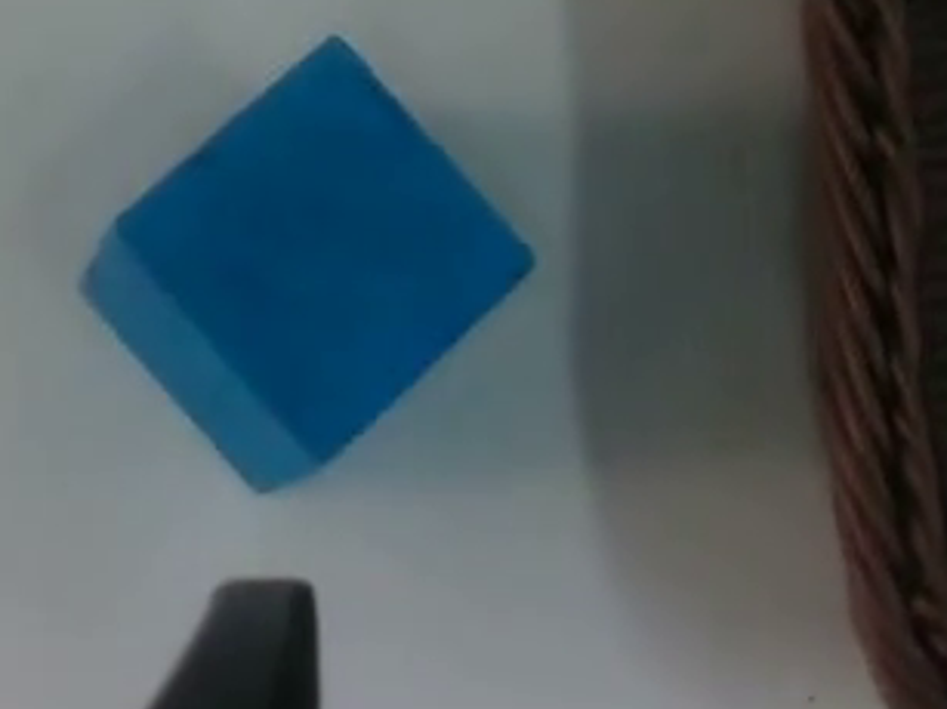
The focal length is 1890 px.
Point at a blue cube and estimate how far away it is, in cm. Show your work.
Pixel: (313, 260)
Opposite edges: (198, 148), (409, 389)
Size in pixels = √((409 − 198)² + (389 − 148)²) = 320 px
Physical size ≈ 4.9 cm
Depth = focal length × physical size / size in pixels = 1890 × 4.9 / 320 = 28.9 cm
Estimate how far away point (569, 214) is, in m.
0.357
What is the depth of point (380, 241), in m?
0.293
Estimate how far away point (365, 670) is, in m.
0.325
